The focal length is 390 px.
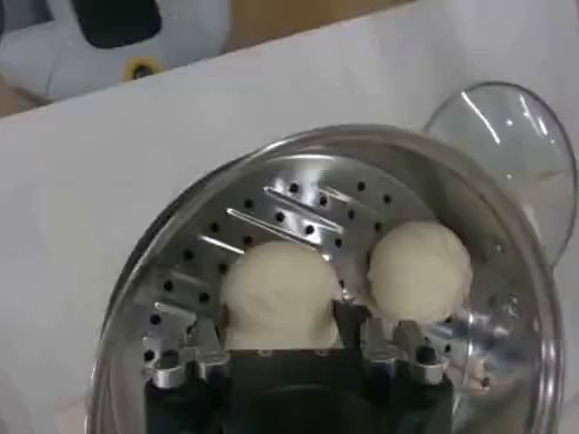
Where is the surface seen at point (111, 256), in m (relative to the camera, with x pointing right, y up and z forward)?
(-0.175, -0.039, 0.366)

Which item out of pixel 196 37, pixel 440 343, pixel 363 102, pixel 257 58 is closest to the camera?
pixel 440 343

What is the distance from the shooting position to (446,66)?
0.524 metres

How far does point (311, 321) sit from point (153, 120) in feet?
0.942

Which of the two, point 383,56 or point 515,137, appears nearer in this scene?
point 383,56

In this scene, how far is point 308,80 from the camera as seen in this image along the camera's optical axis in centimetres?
45.1

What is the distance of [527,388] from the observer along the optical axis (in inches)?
10.85

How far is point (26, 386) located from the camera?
13.27 inches

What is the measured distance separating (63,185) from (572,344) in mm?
716

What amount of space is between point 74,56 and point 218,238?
75.6 centimetres

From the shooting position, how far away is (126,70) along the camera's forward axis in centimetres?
81.3

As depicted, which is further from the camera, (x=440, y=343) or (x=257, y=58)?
(x=257, y=58)

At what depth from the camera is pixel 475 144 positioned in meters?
0.532

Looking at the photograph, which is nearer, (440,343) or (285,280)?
(285,280)

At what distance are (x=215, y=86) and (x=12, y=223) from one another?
0.239m

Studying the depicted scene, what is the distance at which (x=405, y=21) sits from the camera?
19.77 inches

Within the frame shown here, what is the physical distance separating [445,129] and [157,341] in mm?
443

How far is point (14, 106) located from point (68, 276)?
0.867 m

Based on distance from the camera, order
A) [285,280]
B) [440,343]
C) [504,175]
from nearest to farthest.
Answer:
[285,280] < [440,343] < [504,175]

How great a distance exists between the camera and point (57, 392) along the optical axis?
0.346 m

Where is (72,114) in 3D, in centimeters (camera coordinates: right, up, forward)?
(-20.9, 9.8, 35.6)

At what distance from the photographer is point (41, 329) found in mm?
342

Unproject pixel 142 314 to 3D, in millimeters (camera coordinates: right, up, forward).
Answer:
(-92, -61, 233)
